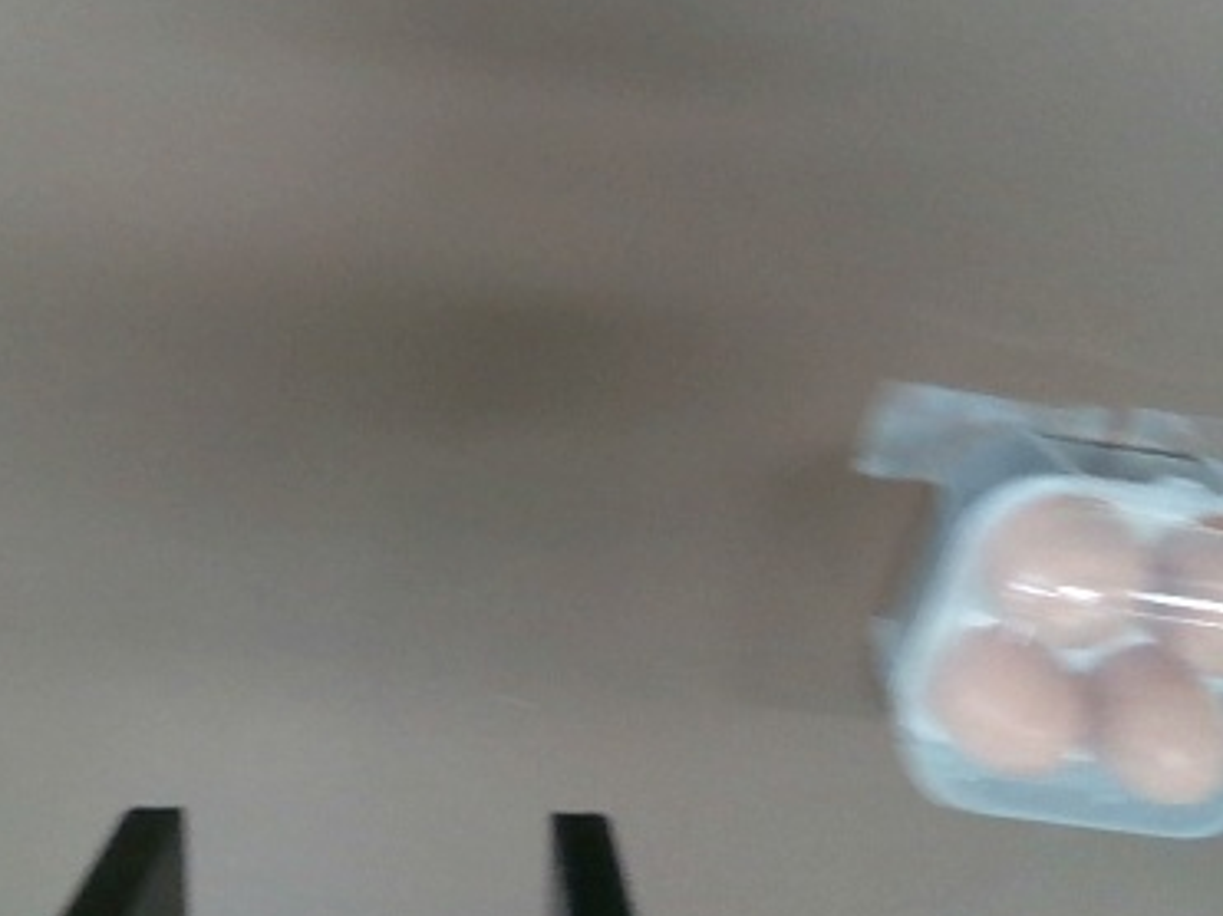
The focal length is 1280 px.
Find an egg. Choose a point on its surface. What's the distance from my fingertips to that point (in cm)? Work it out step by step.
Where the fingertips would meet: pixel (365, 879), depth ≈ 16.4 cm
Egg: pixel (1003, 696), depth ≈ 35.8 cm
Forward = object depth − fingertip depth = 35.8 − 16.4 = 19.4 cm
Right of the fingertips ≈ 16.7 cm
Down from the fingertips ≈ 2.2 cm
Straight-line distance = √(forward² + right² + down²) = √(19.4² + 16.7² + 2.2²) = 25.7 cm
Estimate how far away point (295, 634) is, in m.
0.406
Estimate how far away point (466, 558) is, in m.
0.393
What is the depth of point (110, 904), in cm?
13.4
